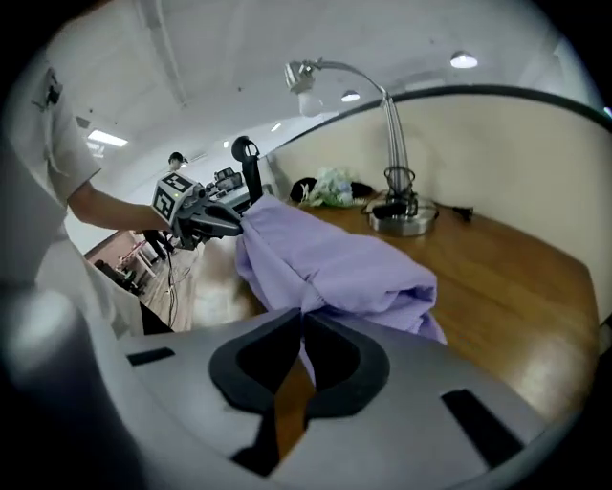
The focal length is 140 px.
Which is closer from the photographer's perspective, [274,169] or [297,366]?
[297,366]

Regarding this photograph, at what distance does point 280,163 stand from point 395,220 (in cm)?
93.4

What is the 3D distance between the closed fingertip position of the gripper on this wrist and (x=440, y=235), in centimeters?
27.7

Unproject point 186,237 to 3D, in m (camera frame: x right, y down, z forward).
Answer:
(-0.251, -0.003, 0.254)

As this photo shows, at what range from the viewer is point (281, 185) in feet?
3.754

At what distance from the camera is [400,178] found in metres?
0.227

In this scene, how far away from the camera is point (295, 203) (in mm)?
579

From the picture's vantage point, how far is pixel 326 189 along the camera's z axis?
409 millimetres

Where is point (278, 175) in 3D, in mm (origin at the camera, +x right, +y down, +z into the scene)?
(-216, -509, 1088)

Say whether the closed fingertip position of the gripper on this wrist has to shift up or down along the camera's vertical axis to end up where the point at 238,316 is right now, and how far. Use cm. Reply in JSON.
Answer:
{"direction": "down", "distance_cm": 7.2}

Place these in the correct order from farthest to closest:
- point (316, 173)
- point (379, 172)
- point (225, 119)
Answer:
point (225, 119) → point (316, 173) → point (379, 172)

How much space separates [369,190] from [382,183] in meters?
0.048

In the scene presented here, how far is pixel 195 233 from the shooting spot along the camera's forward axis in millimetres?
259

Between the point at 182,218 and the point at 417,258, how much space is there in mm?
407

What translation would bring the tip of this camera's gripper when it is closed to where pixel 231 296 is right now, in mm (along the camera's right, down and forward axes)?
(-136, 57, 143)

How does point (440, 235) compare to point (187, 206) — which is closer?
point (440, 235)

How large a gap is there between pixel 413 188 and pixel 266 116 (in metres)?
4.995

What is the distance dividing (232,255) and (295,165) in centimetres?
63.8

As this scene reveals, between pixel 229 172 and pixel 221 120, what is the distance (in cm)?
234.5

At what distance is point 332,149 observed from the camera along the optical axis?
494mm

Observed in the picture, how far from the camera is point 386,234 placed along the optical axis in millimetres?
259

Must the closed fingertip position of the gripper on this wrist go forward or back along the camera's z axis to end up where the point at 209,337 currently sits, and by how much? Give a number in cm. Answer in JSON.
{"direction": "back", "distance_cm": 5.2}

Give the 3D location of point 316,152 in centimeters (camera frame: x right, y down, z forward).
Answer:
(4.6, -38.4, 58.3)

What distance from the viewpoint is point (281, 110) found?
11.469 feet

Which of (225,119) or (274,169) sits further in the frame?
(225,119)

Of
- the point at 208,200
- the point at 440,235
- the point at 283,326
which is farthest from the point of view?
the point at 208,200

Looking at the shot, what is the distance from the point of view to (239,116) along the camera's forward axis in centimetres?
312.8
